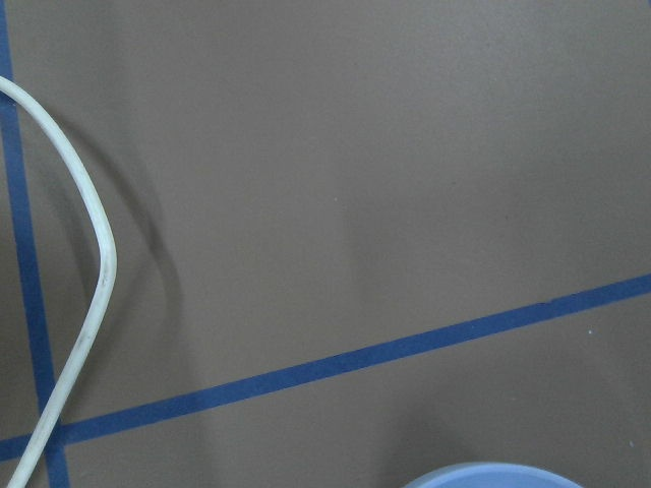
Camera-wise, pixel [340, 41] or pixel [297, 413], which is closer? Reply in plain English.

Pretty sure it's pixel [297, 413].

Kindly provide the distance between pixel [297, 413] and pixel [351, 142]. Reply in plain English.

About 0.144 m apart.

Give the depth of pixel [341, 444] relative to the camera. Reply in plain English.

Around 0.232 m.

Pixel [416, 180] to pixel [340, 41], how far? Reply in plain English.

It comes to 0.092 m.

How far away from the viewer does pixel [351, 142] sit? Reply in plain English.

That's 0.259 m.

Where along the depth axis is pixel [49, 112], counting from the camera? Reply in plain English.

Depth: 0.255 m.

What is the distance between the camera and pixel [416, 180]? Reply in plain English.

0.257 m.

